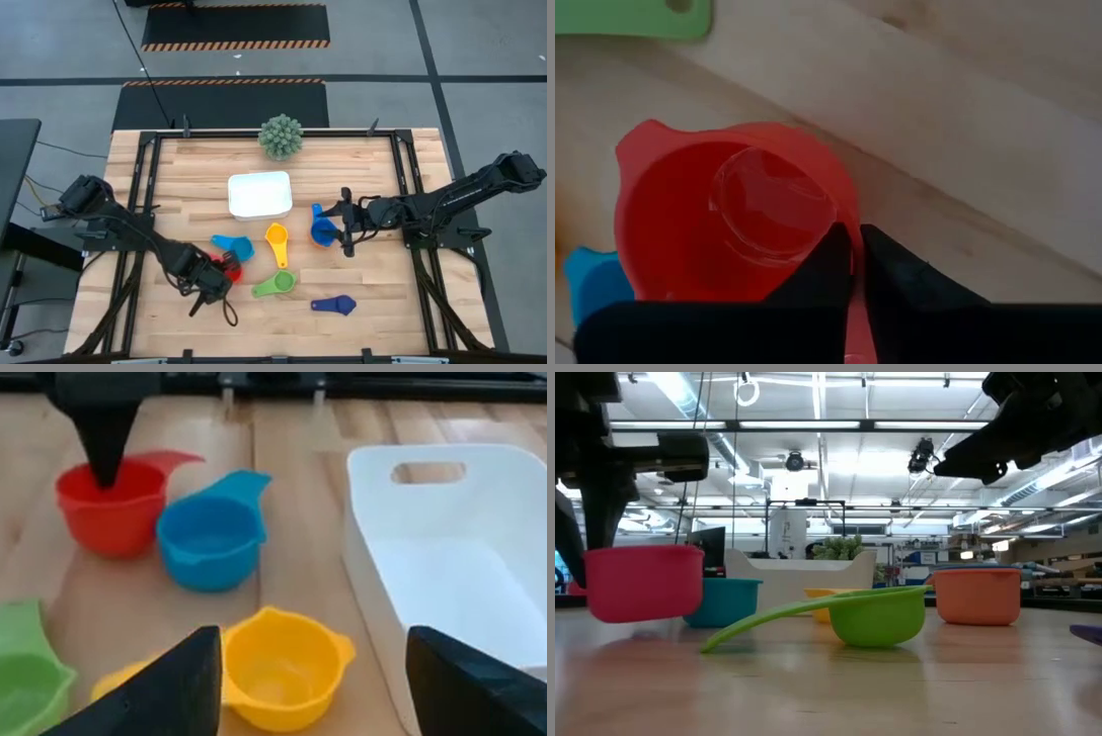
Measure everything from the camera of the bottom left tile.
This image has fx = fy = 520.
Would the tool's pointing direction hit within 5 cm of the red cup @ 111,506? Answer yes or no.
no
Is the white basket @ 516,569 within a radius of 55 cm around the gripper fingertips? Answer yes or no.
yes
How far forward of the tool tip is the red cup @ 111,506, along the tool axis in centimetres?
24.9 cm
